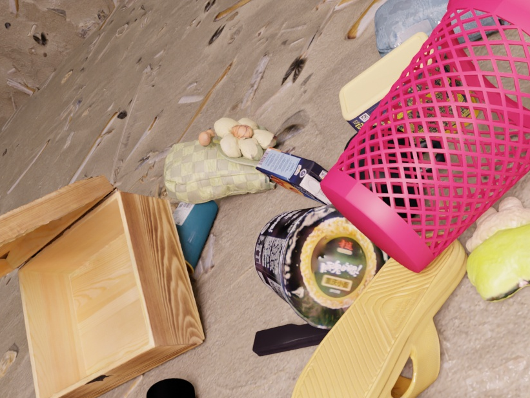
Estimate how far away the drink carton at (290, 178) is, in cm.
83.1
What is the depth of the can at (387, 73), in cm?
72.2
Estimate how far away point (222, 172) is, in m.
0.864
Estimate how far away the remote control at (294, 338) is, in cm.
70.2
